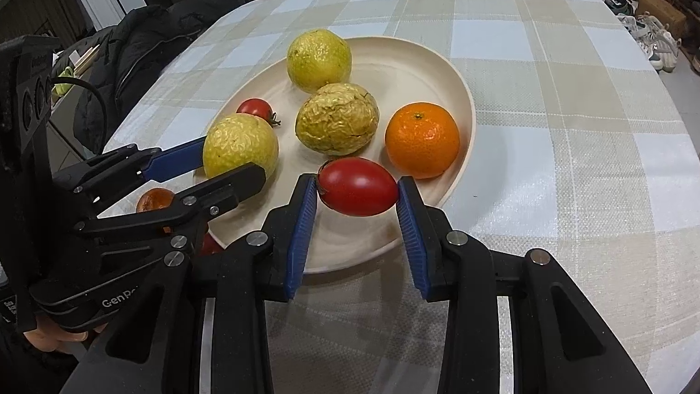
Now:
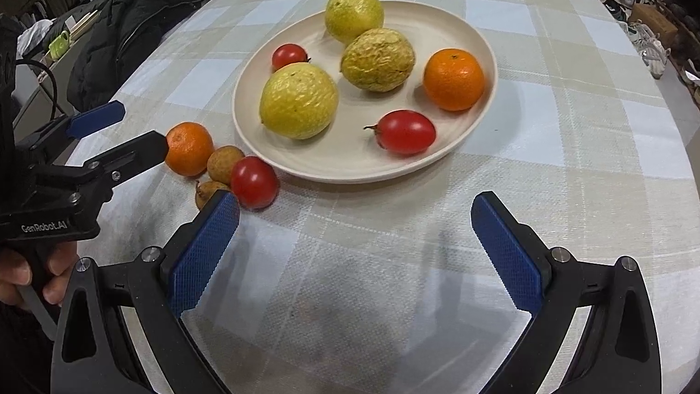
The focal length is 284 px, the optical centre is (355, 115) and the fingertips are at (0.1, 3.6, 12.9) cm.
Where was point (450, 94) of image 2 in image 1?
[413, 163]
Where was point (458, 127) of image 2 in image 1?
[427, 199]
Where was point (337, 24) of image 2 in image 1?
[298, 75]
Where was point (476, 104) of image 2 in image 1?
[450, 168]
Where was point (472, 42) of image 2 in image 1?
[450, 84]
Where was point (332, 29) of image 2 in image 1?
[294, 80]
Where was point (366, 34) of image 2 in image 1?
[318, 93]
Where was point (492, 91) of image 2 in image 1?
[468, 149]
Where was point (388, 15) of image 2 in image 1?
[363, 54]
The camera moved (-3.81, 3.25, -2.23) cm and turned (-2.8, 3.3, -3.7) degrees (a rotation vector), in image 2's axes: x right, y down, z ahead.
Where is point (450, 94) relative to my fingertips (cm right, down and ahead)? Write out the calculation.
In image 1: (413, 163)
Lens distortion: small
With the camera's turn undone = (413, 163) rotated by (2.8, -3.3, 3.7) degrees = (393, 151)
Shift in x = 393 - 450 = -57 px
Pixels from centre = 393 - 355 = 38 px
Depth = (focal length * move right - pixels from centre * move ahead) / shift = (284 * (-3.81) - 38 * (-2.23)) / (-57) = (-1082.04 - (-84.74)) / (-57) = -997.3 / (-57) = 17.5 cm
Right of the camera ≈ 6.1 cm
Down from the camera ≈ -1.4 cm
Offset = (right, down, depth) - fingertips = (6.1, -1.4, 17.5) - (0.1, 3.6, 12.9) = (6.0, -5.0, 4.6) cm
Would closing now pinch that exact spot? no
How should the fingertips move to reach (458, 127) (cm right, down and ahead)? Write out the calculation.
In image 1: (427, 199)
Lens distortion: small
With the camera's turn undone = (427, 199) rotated by (2.8, -3.3, 3.7) degrees = (404, 187)
Shift in y = 187 - 127 = 60 px
Pixels from centre = 187 - 115 = 72 px
Depth = (focal length * move down - pixels from centre * move ahead) / shift = (284 * 3.25 - 72 * (-2.23)) / 60 = (923 - (-160.56)) / 60 = 1083.56 / 60 = 18.1 cm
Right of the camera ≈ 6.9 cm
Down from the camera ≈ 0.8 cm
Offset = (right, down, depth) - fingertips = (6.9, 0.8, 18.1) - (0.1, 3.6, 12.9) = (6.8, -2.8, 5.2) cm
Would closing now pinch that exact spot? no
